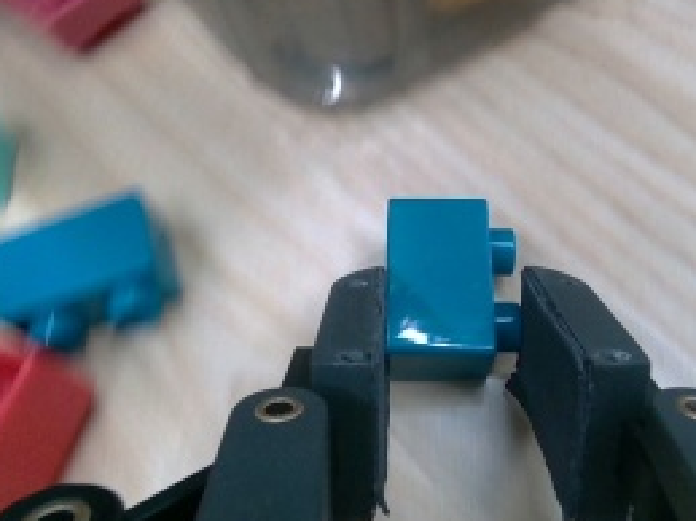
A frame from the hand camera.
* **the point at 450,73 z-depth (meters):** 0.15
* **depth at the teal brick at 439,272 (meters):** 0.09
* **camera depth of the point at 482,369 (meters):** 0.09
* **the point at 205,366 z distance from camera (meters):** 0.12
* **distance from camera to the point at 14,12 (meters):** 0.18
